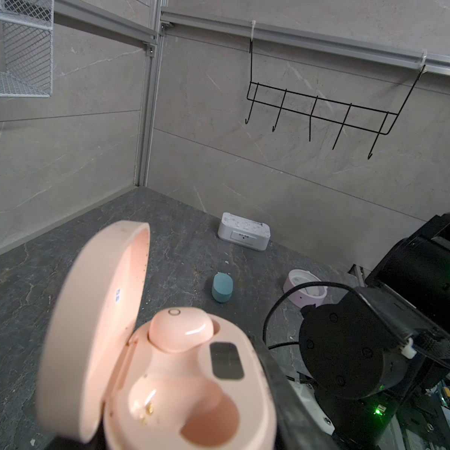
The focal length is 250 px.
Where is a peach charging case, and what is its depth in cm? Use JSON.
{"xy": [169, 394], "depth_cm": 6.3}
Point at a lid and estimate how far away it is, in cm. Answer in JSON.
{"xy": [92, 325], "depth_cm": 5.5}
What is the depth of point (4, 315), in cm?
38.5
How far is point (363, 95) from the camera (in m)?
0.60
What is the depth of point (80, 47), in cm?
54.2
